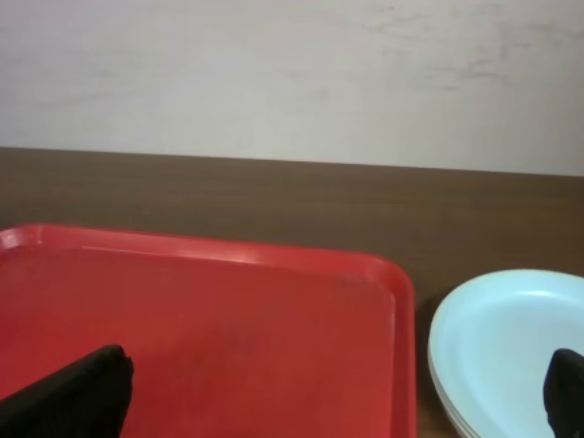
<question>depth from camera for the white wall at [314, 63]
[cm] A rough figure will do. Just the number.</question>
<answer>56</answer>
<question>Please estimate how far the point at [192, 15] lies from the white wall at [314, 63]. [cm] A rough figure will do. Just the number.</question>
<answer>17</answer>
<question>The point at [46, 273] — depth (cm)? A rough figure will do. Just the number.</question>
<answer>42</answer>
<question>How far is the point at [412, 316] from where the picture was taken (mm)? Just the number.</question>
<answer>322</answer>
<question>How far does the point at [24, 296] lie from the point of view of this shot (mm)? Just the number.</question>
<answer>390</answer>
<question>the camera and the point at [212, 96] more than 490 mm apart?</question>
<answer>yep</answer>
